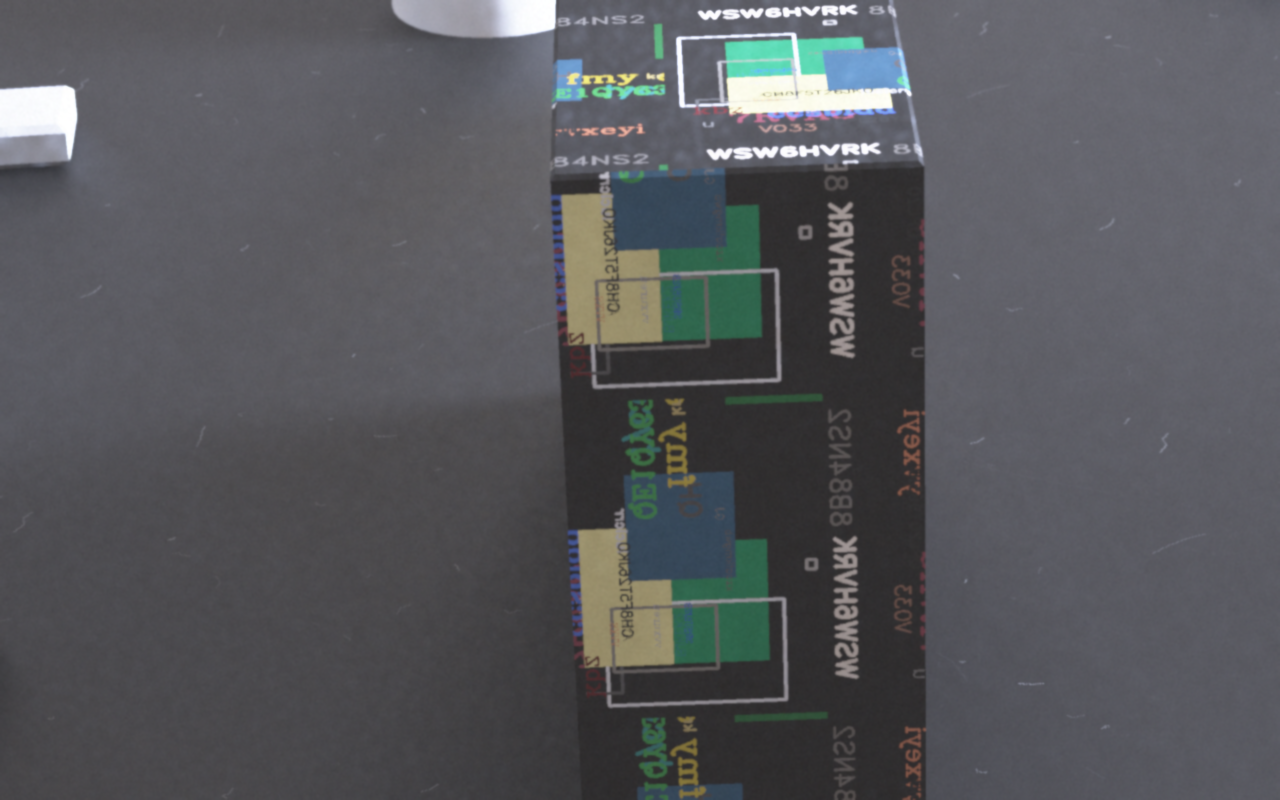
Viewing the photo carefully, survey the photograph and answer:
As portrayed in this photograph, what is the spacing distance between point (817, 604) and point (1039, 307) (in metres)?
0.28

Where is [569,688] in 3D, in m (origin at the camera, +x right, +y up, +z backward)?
(-0.014, -0.058, -0.773)

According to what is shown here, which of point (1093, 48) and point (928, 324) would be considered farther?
point (1093, 48)

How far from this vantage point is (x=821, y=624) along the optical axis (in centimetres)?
65.8

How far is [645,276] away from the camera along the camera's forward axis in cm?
62.7

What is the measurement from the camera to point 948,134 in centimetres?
101.7

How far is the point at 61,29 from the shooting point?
110.9 centimetres

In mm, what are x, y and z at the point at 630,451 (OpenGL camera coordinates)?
(-2, -9, -642)

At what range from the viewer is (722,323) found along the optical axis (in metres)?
0.63

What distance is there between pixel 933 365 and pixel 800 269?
0.27 m

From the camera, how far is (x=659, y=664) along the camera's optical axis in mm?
661

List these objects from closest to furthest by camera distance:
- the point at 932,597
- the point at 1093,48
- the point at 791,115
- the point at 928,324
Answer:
the point at 791,115 → the point at 932,597 → the point at 928,324 → the point at 1093,48

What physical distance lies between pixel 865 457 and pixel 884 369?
0.02 metres

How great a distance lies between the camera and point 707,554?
0.65 meters

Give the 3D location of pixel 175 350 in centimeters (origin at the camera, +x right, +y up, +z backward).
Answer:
(-11.1, 1.2, -91.8)

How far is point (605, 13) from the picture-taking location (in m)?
0.68

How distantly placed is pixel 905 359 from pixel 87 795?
204 millimetres

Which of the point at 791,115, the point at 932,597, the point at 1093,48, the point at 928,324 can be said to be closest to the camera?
the point at 791,115

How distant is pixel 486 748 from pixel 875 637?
12.2 centimetres

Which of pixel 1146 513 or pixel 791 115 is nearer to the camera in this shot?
pixel 791 115

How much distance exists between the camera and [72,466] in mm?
867

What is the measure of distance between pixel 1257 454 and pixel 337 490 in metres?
0.20
